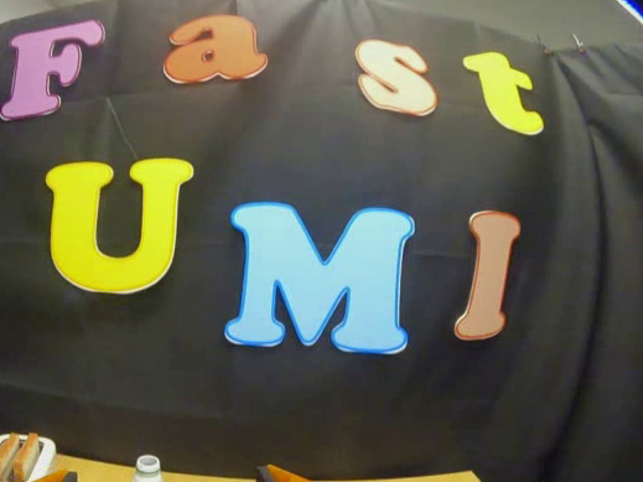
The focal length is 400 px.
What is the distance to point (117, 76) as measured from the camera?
479 mm

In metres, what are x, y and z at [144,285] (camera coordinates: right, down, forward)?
(-0.220, 0.062, 0.461)

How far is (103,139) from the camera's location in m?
0.47

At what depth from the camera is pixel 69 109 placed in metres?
0.46

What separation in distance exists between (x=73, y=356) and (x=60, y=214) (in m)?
0.23

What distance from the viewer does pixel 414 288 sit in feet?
1.70

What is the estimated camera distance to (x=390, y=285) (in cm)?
50.9

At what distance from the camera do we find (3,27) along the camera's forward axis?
43.8 centimetres

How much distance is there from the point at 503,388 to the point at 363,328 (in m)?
0.27

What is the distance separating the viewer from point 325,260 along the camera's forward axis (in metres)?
0.50

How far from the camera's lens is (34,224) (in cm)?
44.4

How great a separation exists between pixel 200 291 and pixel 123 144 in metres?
0.25

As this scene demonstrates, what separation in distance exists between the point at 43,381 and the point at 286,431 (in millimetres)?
357

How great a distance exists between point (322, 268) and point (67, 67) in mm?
504

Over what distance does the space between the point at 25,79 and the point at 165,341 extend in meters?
0.51

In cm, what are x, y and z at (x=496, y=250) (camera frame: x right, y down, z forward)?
(25.9, 0.3, 53.9)

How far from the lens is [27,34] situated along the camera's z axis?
446 millimetres

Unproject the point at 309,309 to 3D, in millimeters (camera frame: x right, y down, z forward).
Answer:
(-14, 96, 491)
